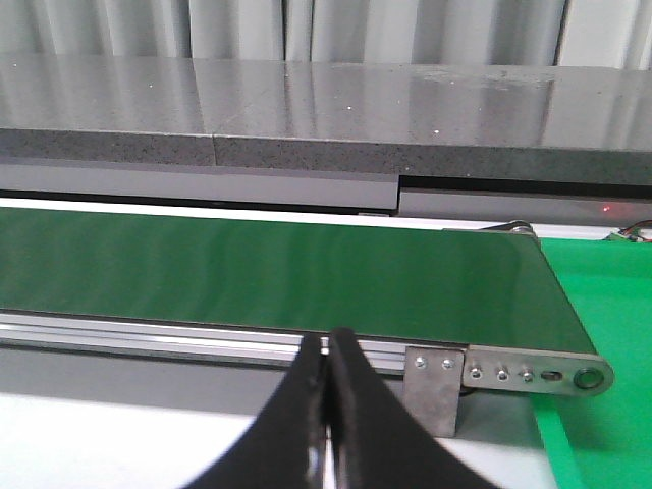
<question>nearer the camera? the spot at pixel 639,320 or the spot at pixel 572,464</question>
<answer>the spot at pixel 572,464</answer>
<question>hey which is further back, the spot at pixel 240,310 or the spot at pixel 178,174</question>
<answer>the spot at pixel 178,174</answer>
<question>Looking at this photo, would you say the spot at pixel 287,32 is nearer to the camera than the spot at pixel 80,328?</question>
<answer>no</answer>
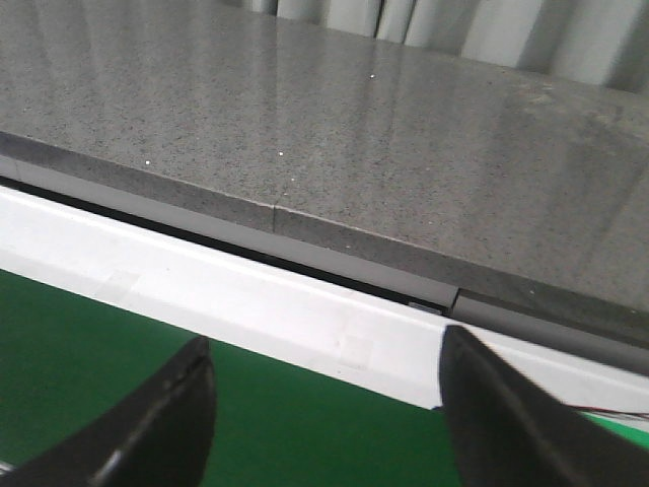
<question>nearer the camera? the spot at pixel 142,368 or the spot at pixel 260,213</question>
<answer>the spot at pixel 142,368</answer>
<question>hey which is further back, the spot at pixel 562,76 or the spot at pixel 300,156</question>
<answer>the spot at pixel 562,76</answer>
<question>Looking at this photo, would you say the spot at pixel 146,134 is nearer to the camera than the spot at pixel 114,388?</question>
<answer>no</answer>
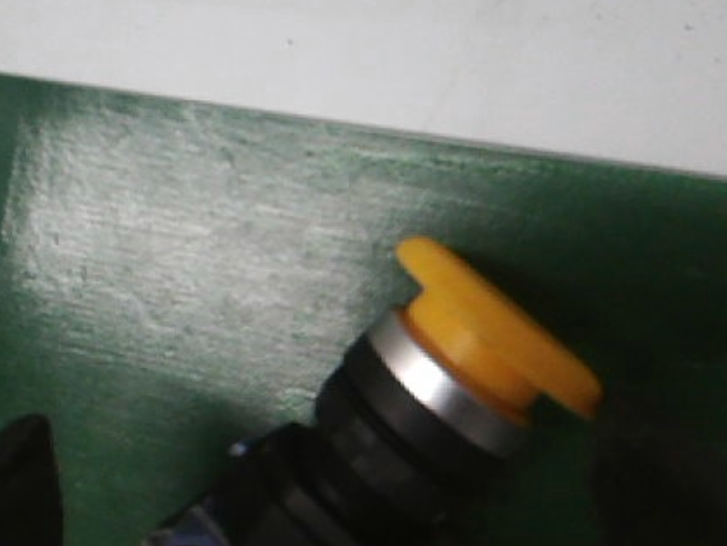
<question>nearer the camera? the spot at pixel 126,61 or the spot at pixel 99,363</question>
<answer>the spot at pixel 99,363</answer>
<question>hey which is further back, the spot at pixel 719,260 or the spot at pixel 411,425</question>
<answer>the spot at pixel 719,260</answer>
<question>Looking at this photo, would you say the spot at pixel 624,111 is nearer to the camera than the spot at pixel 470,538?</question>
<answer>no</answer>
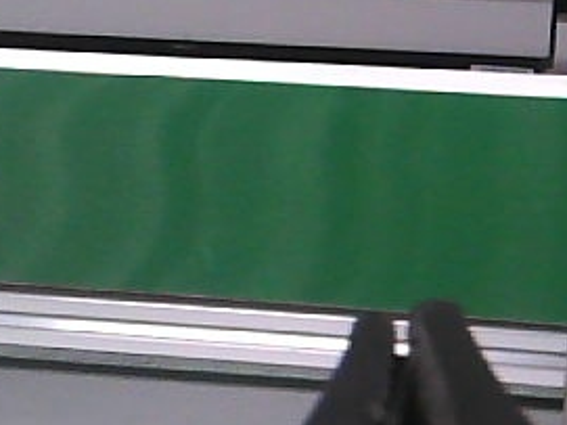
<question>nearer the camera? the spot at pixel 335,396 or the spot at pixel 264,388</question>
<answer>the spot at pixel 335,396</answer>
<question>hey which is further back, the spot at pixel 563,340 or the spot at pixel 3,248</question>
<answer>the spot at pixel 3,248</answer>
<question>Looking at this photo, would you say the spot at pixel 511,51 is nearer to the camera than the spot at pixel 227,423?</question>
<answer>no</answer>
